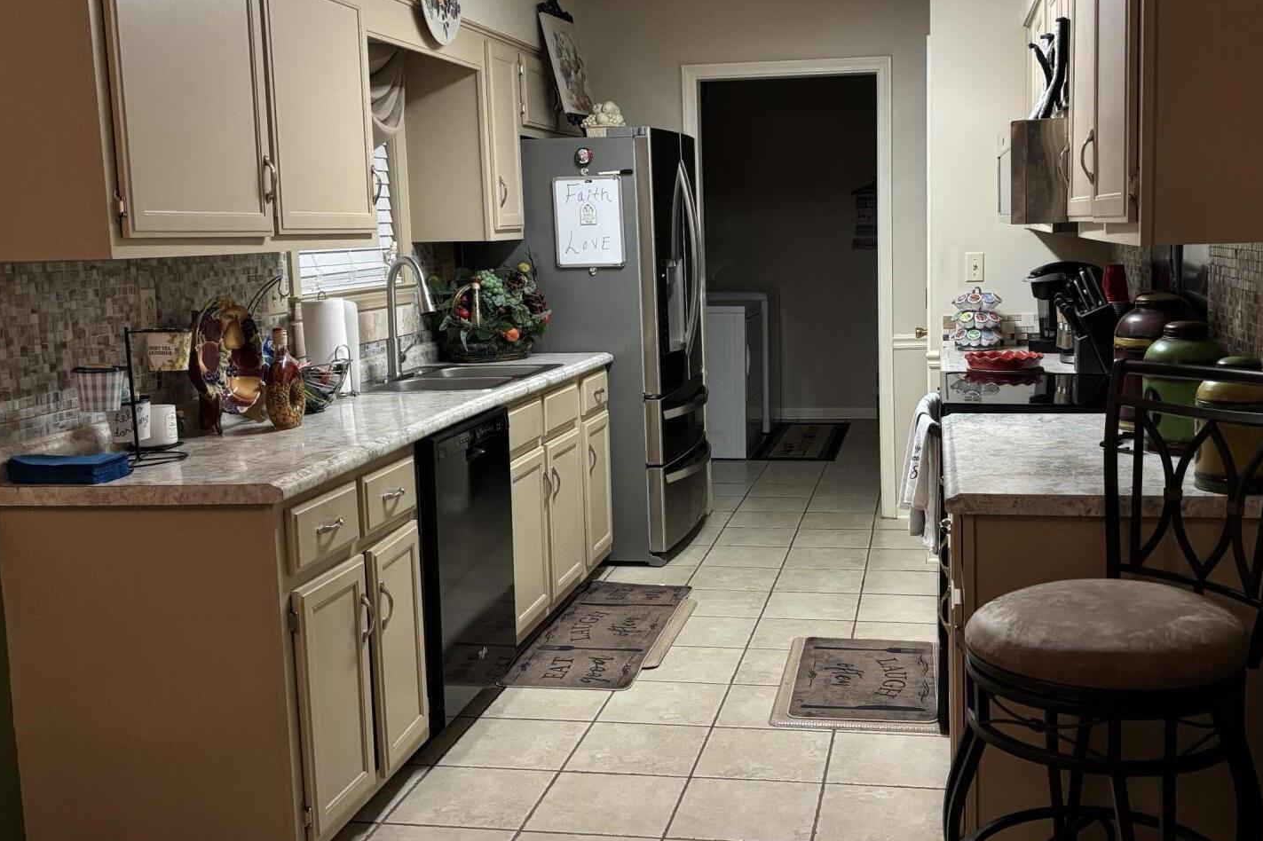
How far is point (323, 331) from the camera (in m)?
4.063
